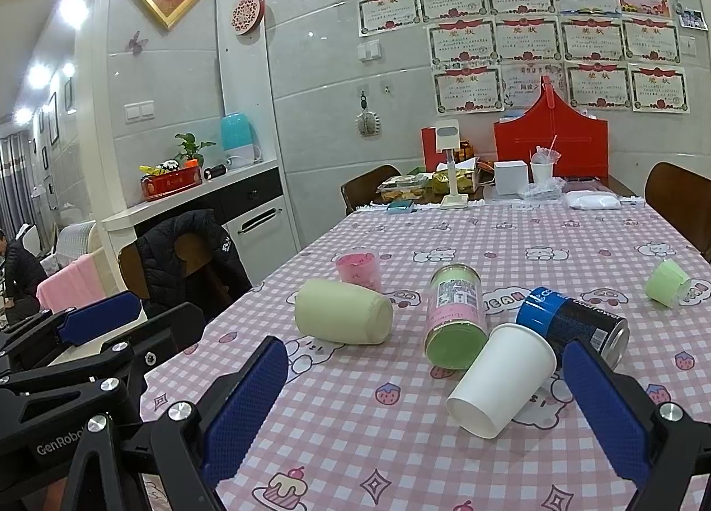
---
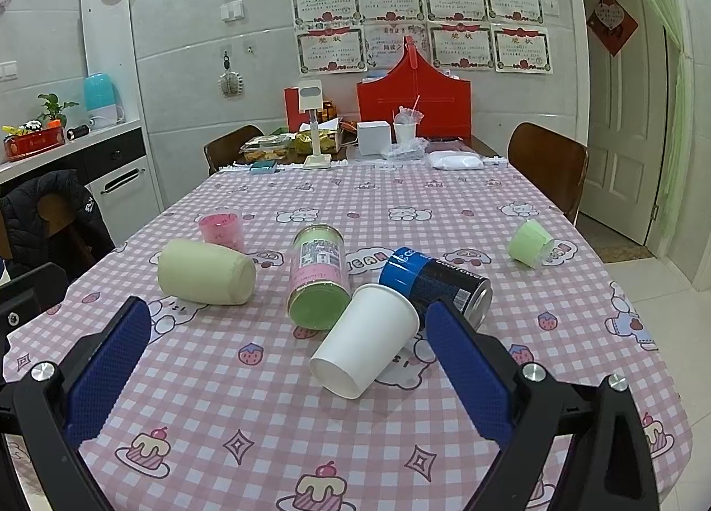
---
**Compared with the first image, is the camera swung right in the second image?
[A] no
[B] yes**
[B] yes

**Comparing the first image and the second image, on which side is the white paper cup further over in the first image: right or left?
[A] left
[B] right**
[B] right

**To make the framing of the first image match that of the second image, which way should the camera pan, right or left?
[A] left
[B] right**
[B] right

